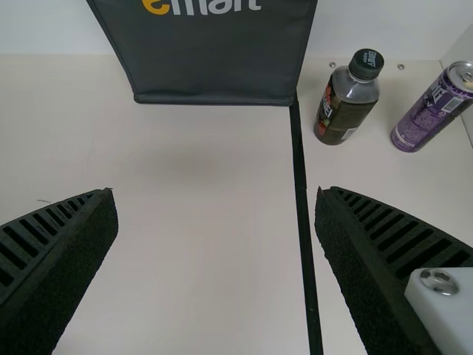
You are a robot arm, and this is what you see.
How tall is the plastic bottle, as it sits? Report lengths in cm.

17.0 cm

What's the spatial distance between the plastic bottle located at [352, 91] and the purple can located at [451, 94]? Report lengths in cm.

12.9 cm

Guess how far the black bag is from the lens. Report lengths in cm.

44.6 cm

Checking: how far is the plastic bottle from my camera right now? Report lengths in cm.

39.8 cm

